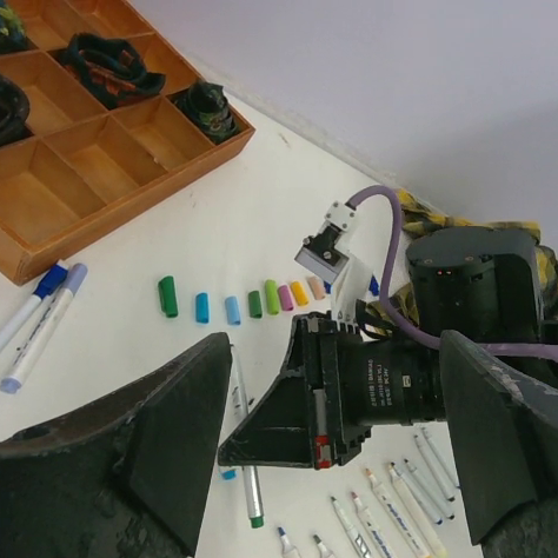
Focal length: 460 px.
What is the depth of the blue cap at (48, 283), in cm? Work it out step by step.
Physical size ≈ 3.3 cm
Opposite edges: (38, 296), (65, 265)
Size in the image = sqrt((65 - 38)^2 + (296 - 265)^2) = 41 px
Depth = focal length * physical size / size in the image = 460 * 3.3 / 41 = 37.0 cm
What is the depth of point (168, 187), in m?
0.486
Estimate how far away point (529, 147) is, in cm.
80.4
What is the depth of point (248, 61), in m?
0.662
